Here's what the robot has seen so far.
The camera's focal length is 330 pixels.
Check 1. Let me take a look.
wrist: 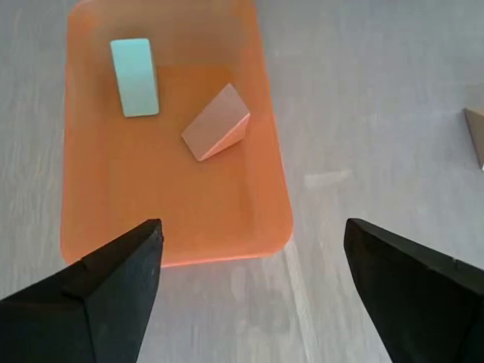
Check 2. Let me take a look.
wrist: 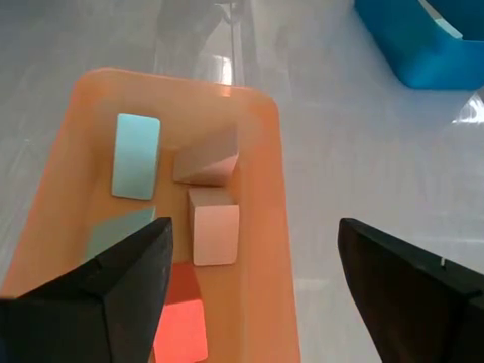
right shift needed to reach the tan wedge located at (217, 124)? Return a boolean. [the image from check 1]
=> false
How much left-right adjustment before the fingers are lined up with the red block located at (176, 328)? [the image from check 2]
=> 34 millimetres left
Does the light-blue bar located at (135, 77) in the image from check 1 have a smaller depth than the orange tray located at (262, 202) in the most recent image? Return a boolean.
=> false
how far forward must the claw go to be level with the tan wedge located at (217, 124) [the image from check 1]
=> 148 millimetres
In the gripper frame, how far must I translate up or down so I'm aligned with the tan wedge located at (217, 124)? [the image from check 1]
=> 10 millimetres up
